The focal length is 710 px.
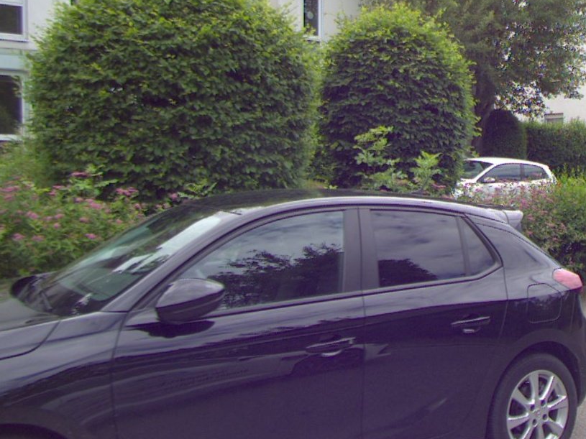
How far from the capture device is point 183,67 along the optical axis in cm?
703

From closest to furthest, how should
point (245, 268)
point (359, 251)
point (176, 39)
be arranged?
point (359, 251) < point (245, 268) < point (176, 39)

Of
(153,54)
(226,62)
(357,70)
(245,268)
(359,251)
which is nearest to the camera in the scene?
(359,251)

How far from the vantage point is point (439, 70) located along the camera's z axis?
9.37 m

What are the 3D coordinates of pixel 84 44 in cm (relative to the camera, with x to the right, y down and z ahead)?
(-198, -164, 722)

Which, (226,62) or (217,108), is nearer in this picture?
(217,108)

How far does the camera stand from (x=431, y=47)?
937cm

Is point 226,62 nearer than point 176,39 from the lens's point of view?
No

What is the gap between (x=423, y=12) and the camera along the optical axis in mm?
9605

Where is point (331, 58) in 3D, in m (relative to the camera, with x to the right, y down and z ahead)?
(0.52, -2.12, 9.64)

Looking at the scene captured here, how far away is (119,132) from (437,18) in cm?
504

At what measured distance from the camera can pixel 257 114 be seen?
24.3 feet

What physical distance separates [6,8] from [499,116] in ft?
47.9

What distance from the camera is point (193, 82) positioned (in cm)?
715

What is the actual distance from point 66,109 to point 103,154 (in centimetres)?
53

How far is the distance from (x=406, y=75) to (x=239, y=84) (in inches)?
108

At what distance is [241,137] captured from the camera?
7.45 metres

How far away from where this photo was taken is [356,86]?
923 centimetres

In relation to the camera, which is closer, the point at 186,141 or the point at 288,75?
the point at 186,141

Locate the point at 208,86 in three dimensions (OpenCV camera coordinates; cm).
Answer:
(-82, -127, 720)

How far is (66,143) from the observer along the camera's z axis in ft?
23.8

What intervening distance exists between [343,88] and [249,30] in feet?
7.69

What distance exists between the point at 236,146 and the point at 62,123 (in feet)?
5.52
